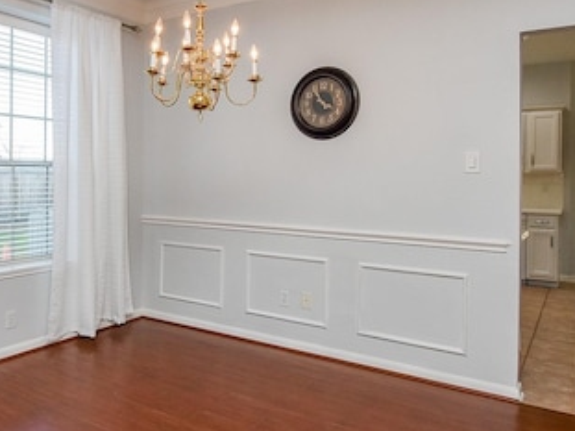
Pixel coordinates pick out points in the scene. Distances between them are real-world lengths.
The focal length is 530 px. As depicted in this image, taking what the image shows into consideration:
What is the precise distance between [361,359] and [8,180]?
9.03ft

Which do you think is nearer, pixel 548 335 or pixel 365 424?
pixel 365 424

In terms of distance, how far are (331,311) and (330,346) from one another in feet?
0.83

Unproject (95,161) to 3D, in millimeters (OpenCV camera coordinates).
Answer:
(-1513, -420, 3911)

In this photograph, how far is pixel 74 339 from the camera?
389 centimetres

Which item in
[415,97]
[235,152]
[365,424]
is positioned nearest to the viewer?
[365,424]

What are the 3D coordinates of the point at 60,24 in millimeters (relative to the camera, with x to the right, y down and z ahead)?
(-1682, -1411, 3587)

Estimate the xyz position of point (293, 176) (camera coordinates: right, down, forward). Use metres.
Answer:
(0.02, -0.30, 3.97)

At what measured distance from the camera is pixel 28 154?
359 centimetres

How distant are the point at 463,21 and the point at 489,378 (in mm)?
2151

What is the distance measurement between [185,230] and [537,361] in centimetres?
273

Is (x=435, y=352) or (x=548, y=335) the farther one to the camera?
(x=548, y=335)

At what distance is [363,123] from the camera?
12.2 feet

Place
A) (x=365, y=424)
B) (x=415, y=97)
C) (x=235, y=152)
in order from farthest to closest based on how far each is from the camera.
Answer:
(x=235, y=152)
(x=415, y=97)
(x=365, y=424)

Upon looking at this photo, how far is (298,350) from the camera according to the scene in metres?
3.98

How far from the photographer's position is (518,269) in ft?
10.9

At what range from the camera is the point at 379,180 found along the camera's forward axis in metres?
3.68

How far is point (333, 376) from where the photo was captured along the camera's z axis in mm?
3559

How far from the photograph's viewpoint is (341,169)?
3.80 meters

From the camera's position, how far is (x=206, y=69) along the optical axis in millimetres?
2404

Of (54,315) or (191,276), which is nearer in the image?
(54,315)

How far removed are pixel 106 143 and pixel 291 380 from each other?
2241mm

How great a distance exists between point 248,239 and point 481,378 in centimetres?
178
